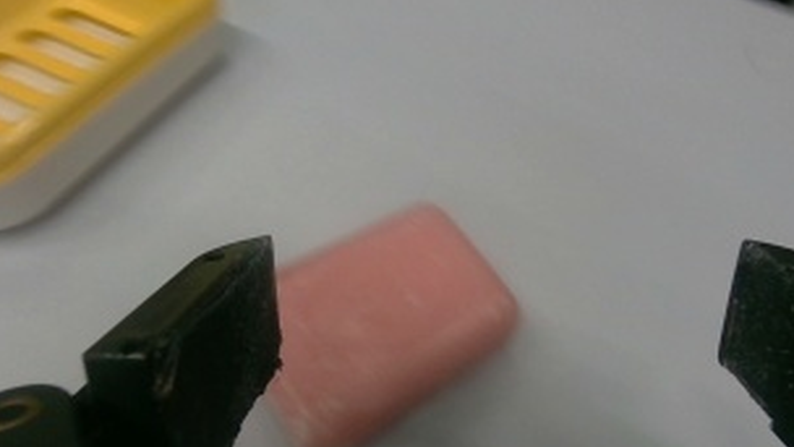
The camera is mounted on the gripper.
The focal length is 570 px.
Does the pink soap bar measure less than 2 cm from side to side? (yes/no)
No

Using depth, how far is the pink soap bar near (395, 301) from the yellow rectangular plastic dish near (53, 24)?
I'd say 18.8 cm.

How far away from the viewer does the yellow rectangular plastic dish sit?
Around 22.6 cm.

Looking at this photo, what's the depth of the pink soap bar?
Roughly 16.5 cm.

How long is the pink soap bar physically?
around 7.5 cm

